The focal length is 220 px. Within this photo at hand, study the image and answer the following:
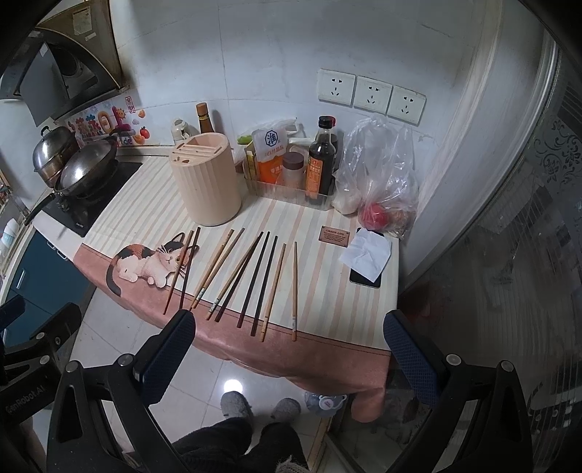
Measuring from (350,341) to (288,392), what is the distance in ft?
2.627

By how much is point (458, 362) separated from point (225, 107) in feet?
2.448

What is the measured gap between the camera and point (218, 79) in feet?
1.617

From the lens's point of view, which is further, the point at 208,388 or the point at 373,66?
the point at 208,388

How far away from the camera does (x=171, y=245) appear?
1.793ft

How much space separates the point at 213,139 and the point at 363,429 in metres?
1.012

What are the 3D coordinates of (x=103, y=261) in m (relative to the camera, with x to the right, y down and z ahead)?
(-0.564, 0.041, 0.510)

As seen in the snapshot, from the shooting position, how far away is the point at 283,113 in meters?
0.556

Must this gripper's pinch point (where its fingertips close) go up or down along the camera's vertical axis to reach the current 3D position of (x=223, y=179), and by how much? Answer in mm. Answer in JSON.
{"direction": "up", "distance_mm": 193}

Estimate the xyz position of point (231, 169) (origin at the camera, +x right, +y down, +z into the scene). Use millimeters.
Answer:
(-138, -185, 497)

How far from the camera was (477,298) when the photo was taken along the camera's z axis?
39.0cm

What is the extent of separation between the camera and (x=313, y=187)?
56.9 centimetres

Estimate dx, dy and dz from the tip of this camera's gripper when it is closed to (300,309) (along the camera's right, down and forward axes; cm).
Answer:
(2.1, 9.4, 33.5)

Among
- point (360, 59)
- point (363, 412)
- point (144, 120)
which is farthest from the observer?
point (144, 120)

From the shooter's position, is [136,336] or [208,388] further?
[136,336]

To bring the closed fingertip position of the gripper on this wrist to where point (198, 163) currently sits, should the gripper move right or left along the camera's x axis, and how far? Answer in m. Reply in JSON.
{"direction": "left", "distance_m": 0.189}

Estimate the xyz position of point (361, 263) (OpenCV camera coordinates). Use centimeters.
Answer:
(16.6, 3.7, 51.4)

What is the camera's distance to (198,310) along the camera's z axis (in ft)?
1.493

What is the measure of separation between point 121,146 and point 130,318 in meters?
1.060

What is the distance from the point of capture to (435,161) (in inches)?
17.17

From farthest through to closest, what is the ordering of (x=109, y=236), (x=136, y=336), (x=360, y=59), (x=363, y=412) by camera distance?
1. (x=136, y=336)
2. (x=109, y=236)
3. (x=363, y=412)
4. (x=360, y=59)

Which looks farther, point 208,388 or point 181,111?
point 208,388

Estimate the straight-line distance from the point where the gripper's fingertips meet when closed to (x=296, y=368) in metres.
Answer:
0.335

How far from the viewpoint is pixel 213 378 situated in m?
1.010

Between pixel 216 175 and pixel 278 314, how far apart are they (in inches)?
12.87

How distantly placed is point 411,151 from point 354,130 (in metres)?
0.200

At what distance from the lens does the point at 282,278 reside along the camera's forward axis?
503 mm
